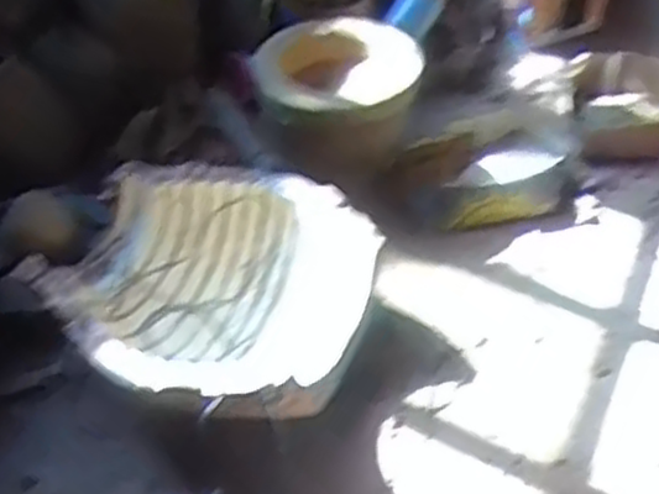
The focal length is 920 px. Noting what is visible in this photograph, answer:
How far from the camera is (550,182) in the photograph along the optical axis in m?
1.277

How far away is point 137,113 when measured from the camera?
1.313 meters

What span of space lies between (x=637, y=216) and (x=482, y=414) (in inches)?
15.02

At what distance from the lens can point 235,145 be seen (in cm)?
135.3

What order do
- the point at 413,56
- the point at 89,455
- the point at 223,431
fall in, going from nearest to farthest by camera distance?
1. the point at 223,431
2. the point at 89,455
3. the point at 413,56

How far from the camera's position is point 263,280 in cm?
111.8

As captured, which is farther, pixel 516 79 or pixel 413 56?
pixel 516 79

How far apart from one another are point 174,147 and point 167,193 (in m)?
0.252

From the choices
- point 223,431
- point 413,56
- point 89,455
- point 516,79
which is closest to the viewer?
point 223,431

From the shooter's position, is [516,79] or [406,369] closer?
[406,369]

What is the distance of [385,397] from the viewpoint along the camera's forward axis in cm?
104.7

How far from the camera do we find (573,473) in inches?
38.70

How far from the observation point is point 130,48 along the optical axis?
1.294 metres

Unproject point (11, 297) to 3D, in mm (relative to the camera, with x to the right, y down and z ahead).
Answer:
(-384, 61, 1129)

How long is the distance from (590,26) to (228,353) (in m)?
0.866

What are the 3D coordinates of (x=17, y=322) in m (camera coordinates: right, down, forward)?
(-0.353, 0.086, 1.059)

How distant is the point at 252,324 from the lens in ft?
3.641

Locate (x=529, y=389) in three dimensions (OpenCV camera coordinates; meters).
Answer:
(0.234, 0.167, 1.068)

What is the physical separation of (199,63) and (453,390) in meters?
0.627

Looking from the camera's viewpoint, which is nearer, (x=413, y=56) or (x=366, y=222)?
(x=366, y=222)

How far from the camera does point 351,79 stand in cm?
128.2

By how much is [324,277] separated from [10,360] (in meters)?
0.366

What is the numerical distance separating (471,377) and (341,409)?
16.8 centimetres
